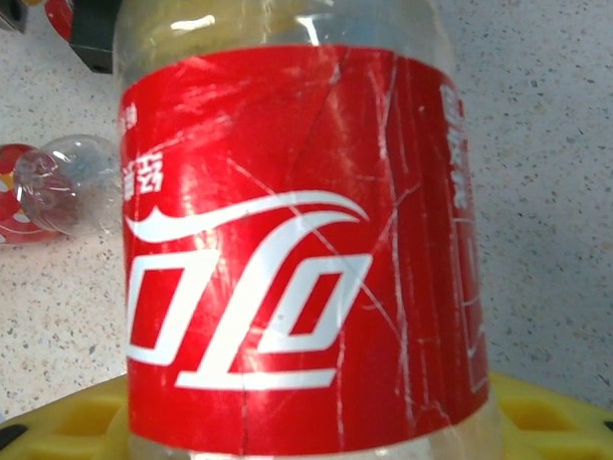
Pixel column 46, row 294 from the red-labelled bottle at column 286, row 275, distance? about 258 millimetres
For pixel column 36, row 208 and the red-labelled bottle at column 286, row 275, how much farther from the camera is the first? about 166 millimetres
Work out how far pixel column 46, row 294 is from the camera's viewpoint. about 245 millimetres
For pixel column 519, row 398 and pixel column 86, row 82, which is farther from the camera? pixel column 86, row 82
